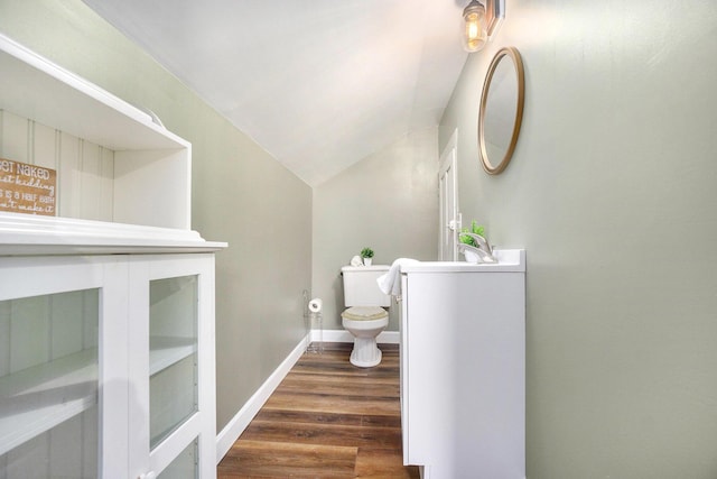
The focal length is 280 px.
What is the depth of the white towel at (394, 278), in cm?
127.8
